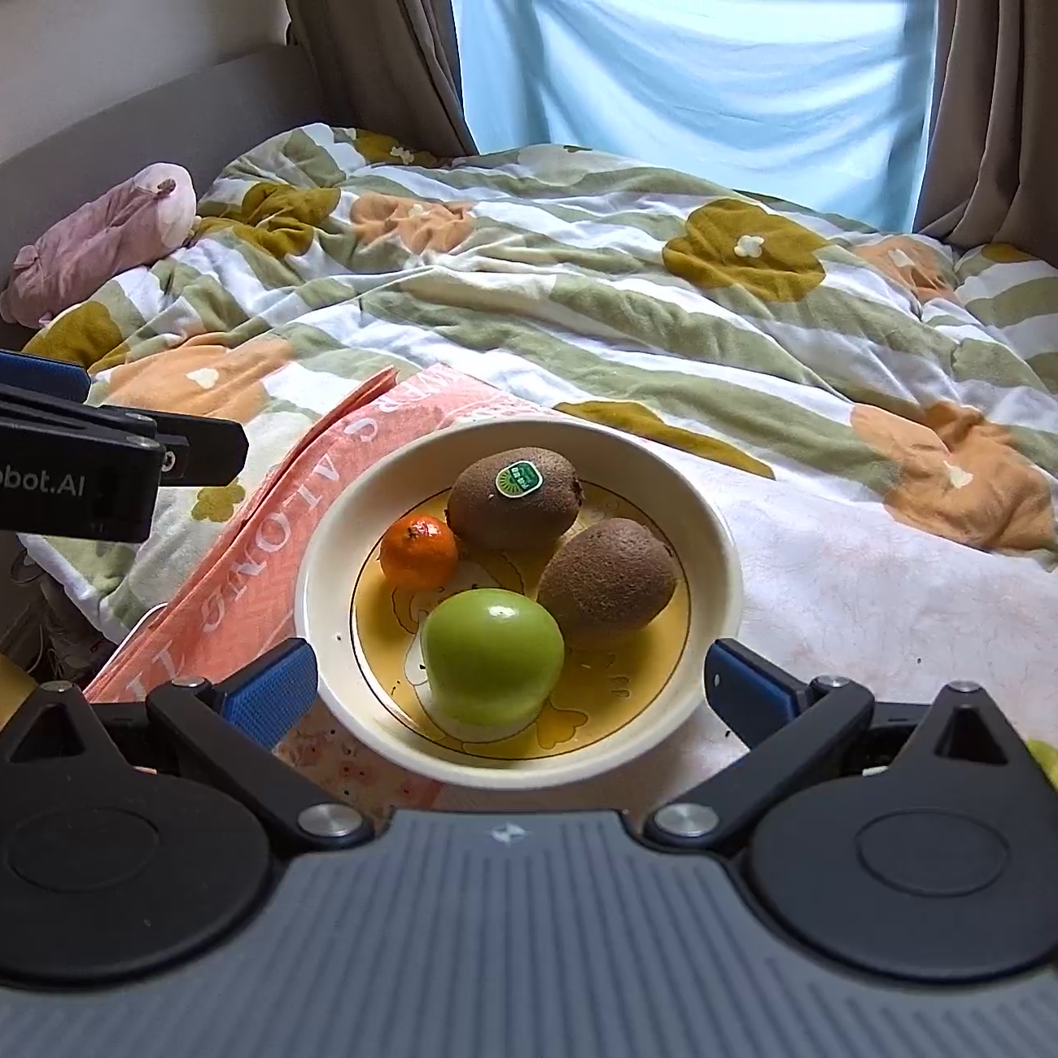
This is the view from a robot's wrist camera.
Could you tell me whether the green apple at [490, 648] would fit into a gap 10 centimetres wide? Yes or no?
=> yes
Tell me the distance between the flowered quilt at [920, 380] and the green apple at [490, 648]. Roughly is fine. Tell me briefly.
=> That's roughly 69 centimetres.
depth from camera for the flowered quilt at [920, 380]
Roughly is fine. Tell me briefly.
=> I'd estimate 62 centimetres.
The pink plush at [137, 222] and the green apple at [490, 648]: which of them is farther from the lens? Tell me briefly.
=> The pink plush is the farther one.
